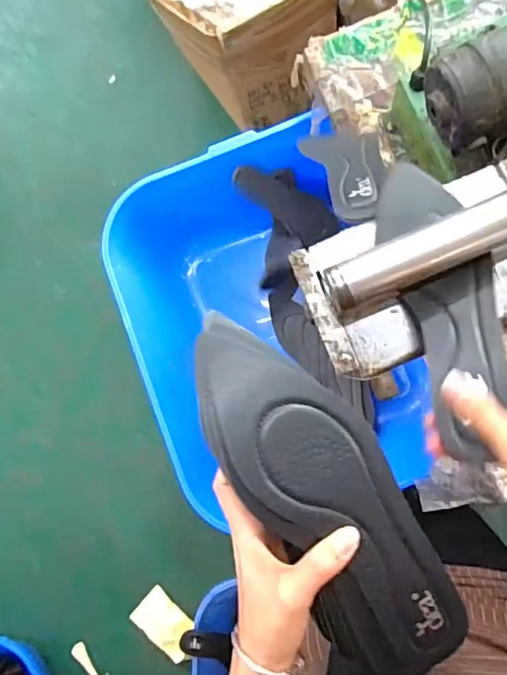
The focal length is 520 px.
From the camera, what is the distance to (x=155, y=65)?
1371 mm

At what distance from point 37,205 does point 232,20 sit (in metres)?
0.741

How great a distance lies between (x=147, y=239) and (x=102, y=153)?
0.683 metres

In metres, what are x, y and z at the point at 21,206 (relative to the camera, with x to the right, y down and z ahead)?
(-0.642, -0.364, 1.427)

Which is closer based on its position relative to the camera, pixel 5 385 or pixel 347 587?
pixel 347 587

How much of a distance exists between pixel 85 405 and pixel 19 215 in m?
0.558

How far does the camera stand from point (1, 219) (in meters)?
1.422

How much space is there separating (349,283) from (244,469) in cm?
15.9

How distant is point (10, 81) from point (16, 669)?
149.3 centimetres

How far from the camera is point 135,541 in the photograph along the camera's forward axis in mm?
1385

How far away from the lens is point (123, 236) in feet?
2.701

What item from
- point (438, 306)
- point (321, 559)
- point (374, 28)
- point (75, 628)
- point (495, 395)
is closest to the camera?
point (321, 559)

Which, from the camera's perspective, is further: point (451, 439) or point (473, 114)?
point (473, 114)

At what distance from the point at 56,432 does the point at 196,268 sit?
78.9 cm

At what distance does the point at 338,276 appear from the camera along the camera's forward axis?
0.386m

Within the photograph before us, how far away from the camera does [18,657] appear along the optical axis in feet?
3.969

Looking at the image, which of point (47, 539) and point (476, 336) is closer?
point (476, 336)

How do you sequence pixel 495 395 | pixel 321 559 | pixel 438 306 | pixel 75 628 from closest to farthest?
pixel 321 559 < pixel 495 395 < pixel 438 306 < pixel 75 628

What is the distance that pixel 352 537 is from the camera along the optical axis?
0.315 metres

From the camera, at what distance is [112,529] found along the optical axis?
141.4 centimetres

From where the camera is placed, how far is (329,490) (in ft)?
1.054

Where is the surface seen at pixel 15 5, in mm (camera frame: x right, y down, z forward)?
(-662, -924, 1429)

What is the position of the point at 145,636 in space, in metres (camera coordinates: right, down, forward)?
(-0.276, 0.764, 1.316)
